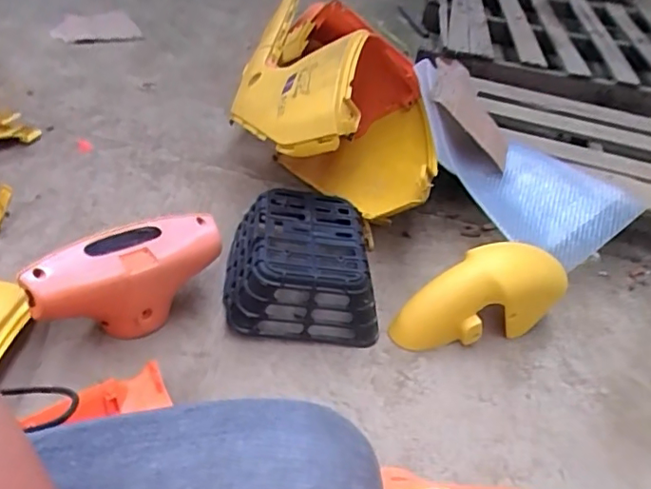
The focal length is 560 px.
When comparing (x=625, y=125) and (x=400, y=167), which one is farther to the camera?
(x=625, y=125)

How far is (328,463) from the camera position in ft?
0.903

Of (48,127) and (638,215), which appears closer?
(638,215)

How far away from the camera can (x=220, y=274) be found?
107.3cm

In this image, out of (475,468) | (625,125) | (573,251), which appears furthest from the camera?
(625,125)

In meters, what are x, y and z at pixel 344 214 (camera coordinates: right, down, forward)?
(0.036, -0.057, 1.079)

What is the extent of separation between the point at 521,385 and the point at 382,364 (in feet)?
0.765

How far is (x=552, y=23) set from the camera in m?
2.167

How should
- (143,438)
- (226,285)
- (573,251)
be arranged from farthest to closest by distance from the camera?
(573,251), (226,285), (143,438)

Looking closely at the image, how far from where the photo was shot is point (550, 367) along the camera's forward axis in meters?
0.983

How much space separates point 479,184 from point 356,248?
14.86 inches

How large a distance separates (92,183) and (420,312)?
32.02 inches

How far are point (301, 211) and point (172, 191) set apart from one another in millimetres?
399

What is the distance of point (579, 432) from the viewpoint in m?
0.885

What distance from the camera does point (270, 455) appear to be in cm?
27.2

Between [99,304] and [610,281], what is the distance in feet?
3.294

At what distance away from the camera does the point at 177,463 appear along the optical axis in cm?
27.1

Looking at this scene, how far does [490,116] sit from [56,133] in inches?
43.95

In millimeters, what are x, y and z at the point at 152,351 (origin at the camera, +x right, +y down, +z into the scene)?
(-283, 175, 920)

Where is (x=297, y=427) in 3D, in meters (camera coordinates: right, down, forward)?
(-0.014, 0.093, 0.287)

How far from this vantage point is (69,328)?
94.2cm

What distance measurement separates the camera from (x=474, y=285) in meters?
0.953
